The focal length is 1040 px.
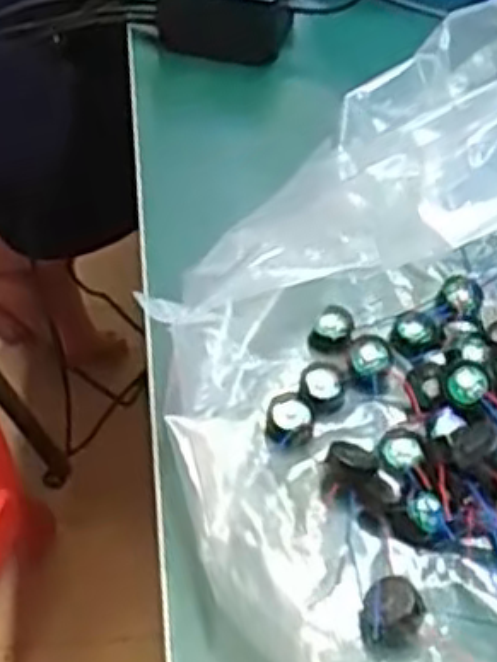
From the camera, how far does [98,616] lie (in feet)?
3.99

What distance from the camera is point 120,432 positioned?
1.33 metres

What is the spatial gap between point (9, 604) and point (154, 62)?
2.610 ft

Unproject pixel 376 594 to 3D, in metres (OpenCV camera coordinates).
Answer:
(0.047, 0.097, 0.396)

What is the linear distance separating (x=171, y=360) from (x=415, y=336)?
0.13 m

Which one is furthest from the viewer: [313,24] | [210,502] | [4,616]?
[4,616]

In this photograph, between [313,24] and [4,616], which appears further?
[4,616]

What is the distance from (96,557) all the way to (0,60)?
2.239ft

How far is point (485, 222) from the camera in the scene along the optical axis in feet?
1.10

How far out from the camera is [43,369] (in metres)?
1.65

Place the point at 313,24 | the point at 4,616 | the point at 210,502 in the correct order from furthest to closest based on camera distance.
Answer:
the point at 4,616 → the point at 313,24 → the point at 210,502

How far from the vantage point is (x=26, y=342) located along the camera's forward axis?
5.343 feet

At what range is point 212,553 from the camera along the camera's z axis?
15.98 inches

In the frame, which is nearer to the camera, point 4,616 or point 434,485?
point 434,485

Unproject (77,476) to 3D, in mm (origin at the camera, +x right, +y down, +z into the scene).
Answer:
(-220, 186, 1353)

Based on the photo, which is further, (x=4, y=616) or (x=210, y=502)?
(x=4, y=616)

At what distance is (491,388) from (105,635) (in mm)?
851

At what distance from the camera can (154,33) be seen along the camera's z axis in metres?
0.69

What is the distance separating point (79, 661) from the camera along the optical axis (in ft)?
3.90

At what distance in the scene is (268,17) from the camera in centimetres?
66.0

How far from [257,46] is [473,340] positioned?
0.31m

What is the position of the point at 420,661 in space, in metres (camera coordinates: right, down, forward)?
(0.061, 0.117, 0.382)

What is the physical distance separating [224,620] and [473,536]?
10.3 cm
